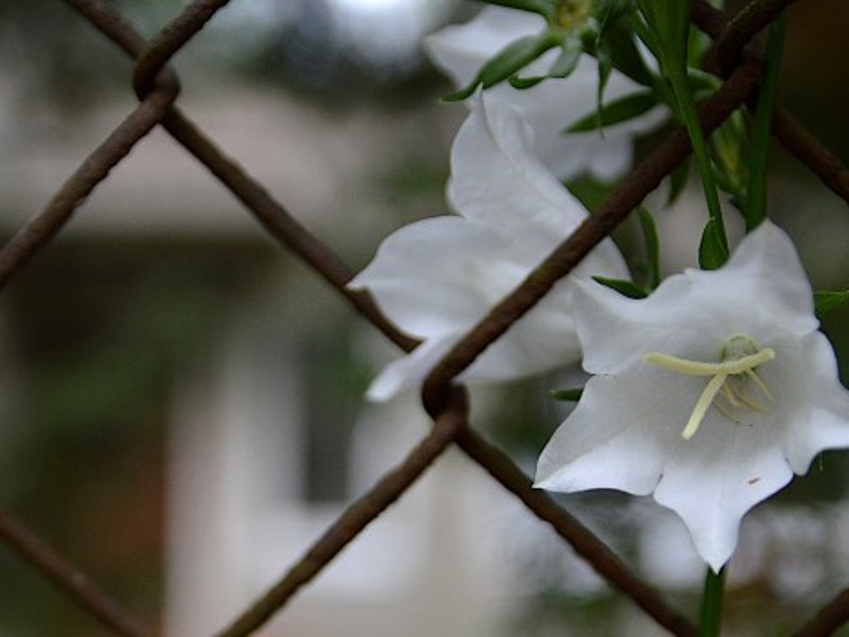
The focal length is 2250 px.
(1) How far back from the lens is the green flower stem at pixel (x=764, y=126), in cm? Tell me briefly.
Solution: The range from the camera to the green flower stem at pixel (x=764, y=126) is 28 cm.
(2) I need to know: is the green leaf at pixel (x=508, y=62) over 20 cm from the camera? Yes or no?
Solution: yes
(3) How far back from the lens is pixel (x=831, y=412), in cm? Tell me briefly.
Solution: From the viewpoint of this photo, pixel (x=831, y=412) is 27 cm away.
